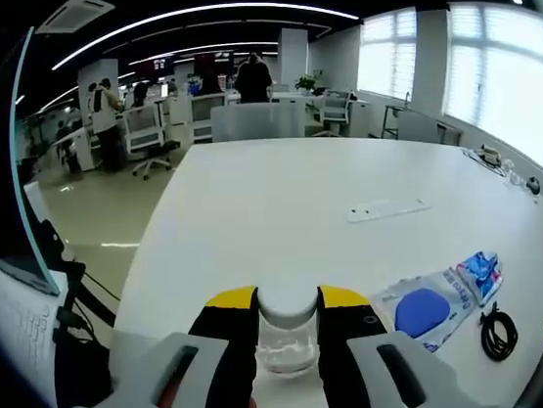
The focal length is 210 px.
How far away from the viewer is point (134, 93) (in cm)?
197.7

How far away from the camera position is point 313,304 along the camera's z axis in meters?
0.095

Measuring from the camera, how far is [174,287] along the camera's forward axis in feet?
0.944

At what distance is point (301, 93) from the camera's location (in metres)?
3.188

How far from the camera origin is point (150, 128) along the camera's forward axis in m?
2.110

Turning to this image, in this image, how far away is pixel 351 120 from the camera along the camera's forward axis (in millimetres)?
2971

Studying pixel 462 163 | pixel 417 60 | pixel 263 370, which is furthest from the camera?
pixel 417 60

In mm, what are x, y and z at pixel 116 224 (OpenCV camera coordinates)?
(-1492, 209, 1572)

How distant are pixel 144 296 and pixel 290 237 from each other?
28.6cm

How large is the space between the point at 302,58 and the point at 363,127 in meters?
3.212

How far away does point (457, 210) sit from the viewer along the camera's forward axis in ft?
1.388

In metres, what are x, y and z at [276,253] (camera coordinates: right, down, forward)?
(0.008, 0.087, 0.352)

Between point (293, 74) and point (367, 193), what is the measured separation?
554.6cm

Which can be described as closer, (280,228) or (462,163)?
(280,228)

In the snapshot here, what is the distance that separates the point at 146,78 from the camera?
2396 mm

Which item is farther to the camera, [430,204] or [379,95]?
[379,95]

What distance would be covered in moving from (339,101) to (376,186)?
2.918 m
